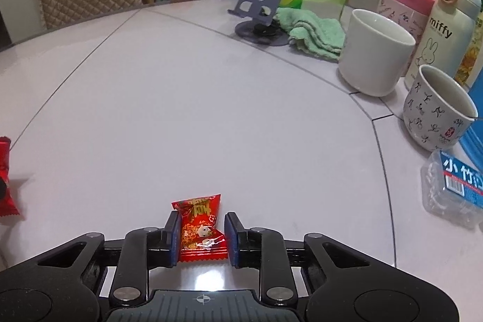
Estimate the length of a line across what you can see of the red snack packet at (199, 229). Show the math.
Physical size ~ 3.6 cm
Opposite edges: (195, 198), (203, 259)
Size in the image = sqrt((203 - 195)**2 + (259 - 198)**2) = 62 px
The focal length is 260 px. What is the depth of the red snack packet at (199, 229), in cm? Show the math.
Depth = focal length * physical size / size in the image = 260 * 3.6 / 62 = 15.1 cm
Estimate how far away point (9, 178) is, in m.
0.20
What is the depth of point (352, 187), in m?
0.19
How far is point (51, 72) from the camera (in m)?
0.30
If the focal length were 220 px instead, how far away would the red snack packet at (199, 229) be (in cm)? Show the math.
Depth = focal length * physical size / size in the image = 220 * 3.6 / 62 = 12.8 cm
